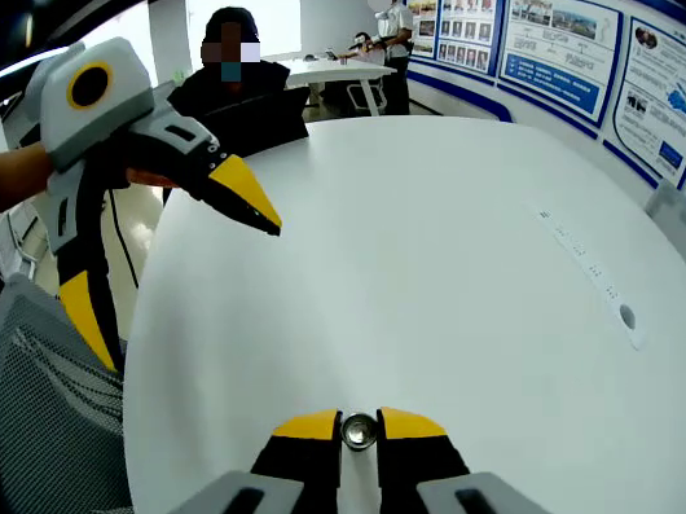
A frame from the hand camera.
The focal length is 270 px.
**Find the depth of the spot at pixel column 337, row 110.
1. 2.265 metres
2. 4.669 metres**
1.

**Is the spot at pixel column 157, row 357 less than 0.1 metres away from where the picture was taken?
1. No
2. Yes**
1.

